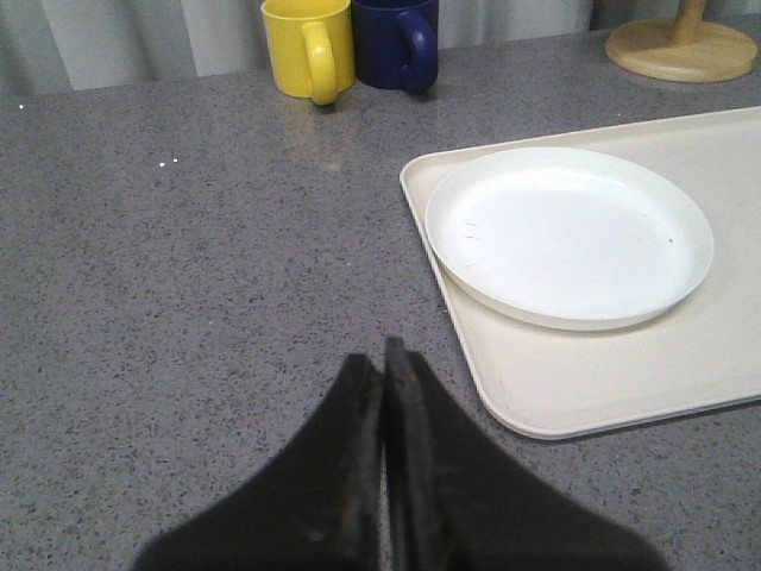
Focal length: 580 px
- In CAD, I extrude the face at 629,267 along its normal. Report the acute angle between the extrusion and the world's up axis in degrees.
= 1
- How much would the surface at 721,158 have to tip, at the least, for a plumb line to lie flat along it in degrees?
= 90
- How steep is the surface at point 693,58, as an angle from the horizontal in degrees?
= 1
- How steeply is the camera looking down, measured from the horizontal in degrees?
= 44
